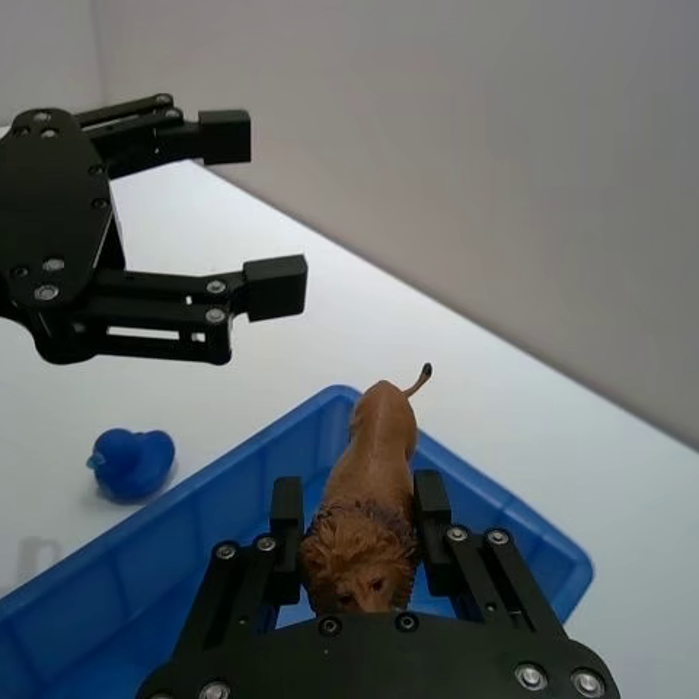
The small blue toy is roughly 5.1 centimetres across.
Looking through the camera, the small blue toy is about 35.2 centimetres away.
